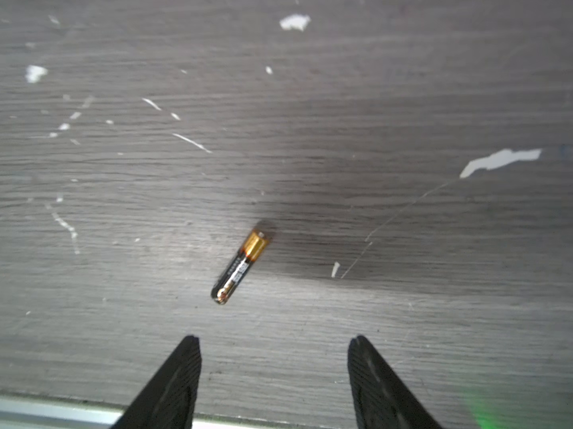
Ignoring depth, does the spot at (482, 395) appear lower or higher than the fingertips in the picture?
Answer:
The spot at (482, 395) is lower in the picture.
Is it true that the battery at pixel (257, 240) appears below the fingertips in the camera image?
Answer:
No.
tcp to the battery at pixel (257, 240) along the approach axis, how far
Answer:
Something like 5.1 cm.
